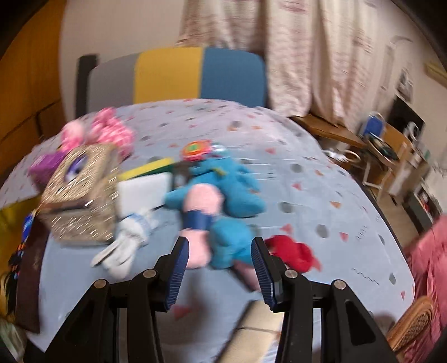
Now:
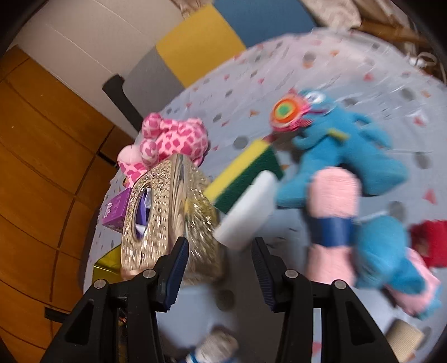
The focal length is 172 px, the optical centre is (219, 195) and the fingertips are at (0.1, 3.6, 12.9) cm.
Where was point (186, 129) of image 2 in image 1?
[126, 132]
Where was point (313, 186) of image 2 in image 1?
[189, 192]
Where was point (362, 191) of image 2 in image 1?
[223, 204]
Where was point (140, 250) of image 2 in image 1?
[65, 189]
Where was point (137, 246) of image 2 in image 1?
[63, 186]
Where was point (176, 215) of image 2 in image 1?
[99, 177]
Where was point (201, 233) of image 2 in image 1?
[107, 200]
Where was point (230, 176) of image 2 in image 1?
[136, 173]
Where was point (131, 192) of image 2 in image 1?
[69, 153]
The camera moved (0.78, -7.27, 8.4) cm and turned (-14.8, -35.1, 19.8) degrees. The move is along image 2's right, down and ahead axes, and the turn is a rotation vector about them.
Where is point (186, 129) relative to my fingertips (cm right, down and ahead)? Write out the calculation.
In image 1: (126, 132)
Lens distortion: too large to triangulate
Depth by eye ≈ 29.9 cm
Right of the camera ≈ -6.1 cm
Down from the camera ≈ -12.2 cm
Offset = (right, down, depth) − fingertips = (-6.1, -12.2, 29.9) − (0.1, 3.6, 12.9) = (-6.2, -15.8, 17.0) cm
Would the fingertips close on that exact spot? no
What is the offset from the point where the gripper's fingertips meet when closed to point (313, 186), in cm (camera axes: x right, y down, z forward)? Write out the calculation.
In image 1: (189, 192)
Lens distortion: noticeable, but triangulation still works here
Corrected for the turn = (189, 192) rotated by (14.8, 35.1, -19.8) degrees = (291, 135)
Disparity in y = 135 − 186 = -51 px
Pixels from centre = 135 − 195 = -60 px
Depth = (focal length × move down − pixels from centre × move ahead) / disparity = (172 × (-7.27) − (-60) × 8.4) / (-51) = (-1250.44 − (-504)) / (-51) = -746.44 / (-51) = 14.6 cm
Right of the camera ≈ 8.9 cm
Down from the camera ≈ -0.8 cm
Offset = (right, down, depth) − fingertips = (8.9, -0.8, 14.6) − (0.1, 3.6, 12.9) = (8.8, -4.4, 1.7) cm
Would the fingertips close on that exact spot? no
